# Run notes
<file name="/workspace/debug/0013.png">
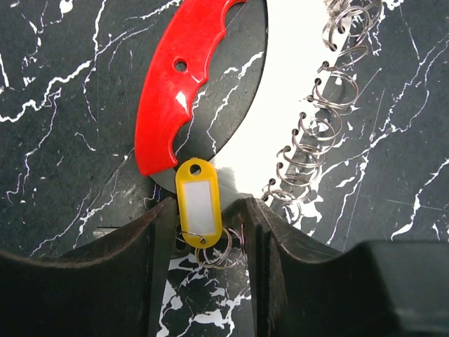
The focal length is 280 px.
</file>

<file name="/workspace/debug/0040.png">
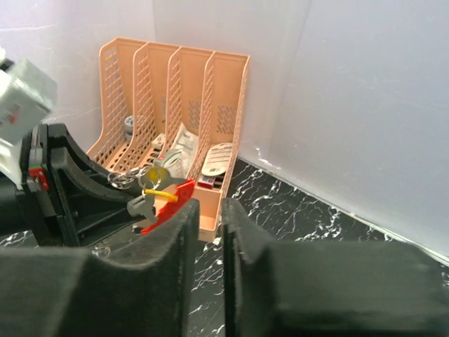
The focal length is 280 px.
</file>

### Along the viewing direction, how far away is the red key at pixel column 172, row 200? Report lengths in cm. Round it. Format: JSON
{"answer_cm": 27}

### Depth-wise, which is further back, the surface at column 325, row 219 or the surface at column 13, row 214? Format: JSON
{"answer": "surface at column 325, row 219"}

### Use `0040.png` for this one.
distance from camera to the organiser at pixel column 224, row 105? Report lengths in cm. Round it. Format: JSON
{"answer_cm": 71}

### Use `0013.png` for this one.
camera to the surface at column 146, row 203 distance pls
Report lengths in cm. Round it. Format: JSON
{"answer_cm": 15}

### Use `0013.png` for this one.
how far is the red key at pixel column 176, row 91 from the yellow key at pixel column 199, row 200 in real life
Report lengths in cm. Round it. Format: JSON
{"answer_cm": 6}

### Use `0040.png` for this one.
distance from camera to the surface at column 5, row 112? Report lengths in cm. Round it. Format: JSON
{"answer_cm": 16}

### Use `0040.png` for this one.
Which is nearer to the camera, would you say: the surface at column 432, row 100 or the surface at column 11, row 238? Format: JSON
{"answer": "surface at column 432, row 100"}

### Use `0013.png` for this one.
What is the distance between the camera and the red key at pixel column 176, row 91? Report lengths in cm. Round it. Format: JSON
{"answer_cm": 14}

